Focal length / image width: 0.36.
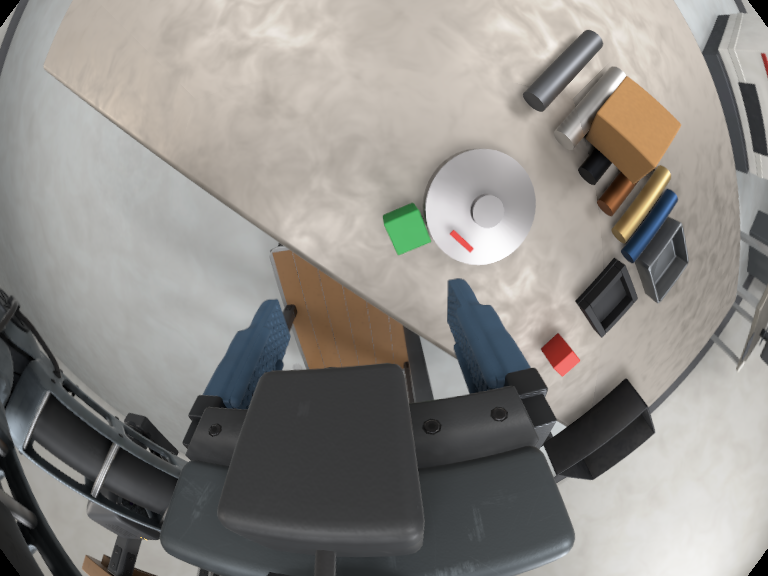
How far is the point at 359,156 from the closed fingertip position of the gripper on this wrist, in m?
0.24

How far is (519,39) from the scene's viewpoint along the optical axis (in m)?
0.24

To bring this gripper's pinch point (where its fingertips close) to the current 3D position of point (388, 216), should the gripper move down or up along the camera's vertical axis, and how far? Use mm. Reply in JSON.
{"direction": "up", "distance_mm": 102}

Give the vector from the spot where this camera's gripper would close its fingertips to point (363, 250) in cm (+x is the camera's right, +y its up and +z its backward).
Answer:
(-1.7, 6.4, -22.6)

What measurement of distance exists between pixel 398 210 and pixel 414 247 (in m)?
0.05

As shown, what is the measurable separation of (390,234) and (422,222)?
1.60 inches

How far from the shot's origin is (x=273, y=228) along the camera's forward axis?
36.1 cm

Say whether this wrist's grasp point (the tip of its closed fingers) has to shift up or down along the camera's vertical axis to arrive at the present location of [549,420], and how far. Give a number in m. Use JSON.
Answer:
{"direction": "down", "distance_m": 0.027}

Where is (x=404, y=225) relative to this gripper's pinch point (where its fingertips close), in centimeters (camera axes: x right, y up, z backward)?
(3.5, 8.6, -16.6)

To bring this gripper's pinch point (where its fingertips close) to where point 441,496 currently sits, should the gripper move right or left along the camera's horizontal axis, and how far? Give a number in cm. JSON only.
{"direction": "right", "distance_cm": 2.3}

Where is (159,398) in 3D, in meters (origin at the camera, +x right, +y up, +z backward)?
(-2.003, -0.986, -1.790)

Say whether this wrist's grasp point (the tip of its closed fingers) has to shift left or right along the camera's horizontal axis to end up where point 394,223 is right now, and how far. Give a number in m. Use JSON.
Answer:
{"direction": "right", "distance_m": 0.024}

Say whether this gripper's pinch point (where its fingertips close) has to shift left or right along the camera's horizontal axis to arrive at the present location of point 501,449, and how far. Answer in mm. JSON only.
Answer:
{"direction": "right", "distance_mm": 39}

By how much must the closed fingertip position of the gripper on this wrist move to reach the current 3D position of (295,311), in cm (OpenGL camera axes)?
(-38.0, -9.1, -103.5)

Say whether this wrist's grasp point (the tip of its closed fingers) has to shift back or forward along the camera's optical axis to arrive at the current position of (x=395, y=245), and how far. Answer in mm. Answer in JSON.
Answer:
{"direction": "forward", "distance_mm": 177}

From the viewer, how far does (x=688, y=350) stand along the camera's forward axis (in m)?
0.61

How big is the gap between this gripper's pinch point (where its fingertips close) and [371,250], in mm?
236

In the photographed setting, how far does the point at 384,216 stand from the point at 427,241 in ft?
0.21

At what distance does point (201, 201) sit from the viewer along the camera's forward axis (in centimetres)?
108.3

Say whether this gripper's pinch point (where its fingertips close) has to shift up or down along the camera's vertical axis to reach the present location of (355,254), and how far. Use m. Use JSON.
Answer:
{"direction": "up", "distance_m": 0.059}
